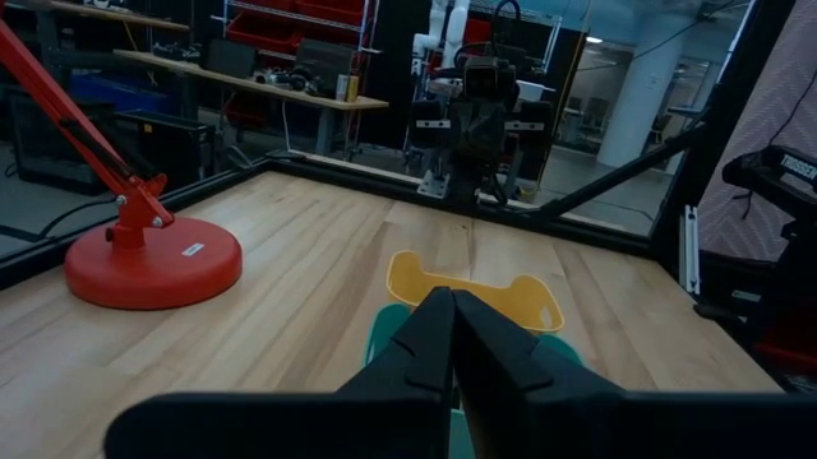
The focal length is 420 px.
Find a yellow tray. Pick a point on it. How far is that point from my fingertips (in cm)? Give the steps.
Where the fingertips would meet: pixel (449, 306), depth ≈ 11.0 cm
Yellow tray: pixel (524, 300), depth ≈ 42.2 cm
Ahead = object depth - fingertip depth = 42.2 - 11.0 = 31.2 cm
Right of the fingertips ≈ 10.5 cm
Down from the fingertips ≈ 4.9 cm
Straight-line distance = √(ahead² + right² + down²) = √(31.2² + 10.5² + 4.9²) = 33.3 cm
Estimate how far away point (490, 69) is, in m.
0.544
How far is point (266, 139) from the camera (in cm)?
348.7
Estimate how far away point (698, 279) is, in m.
0.631
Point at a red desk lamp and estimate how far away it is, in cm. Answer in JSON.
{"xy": [157, 262], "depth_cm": 37.1}
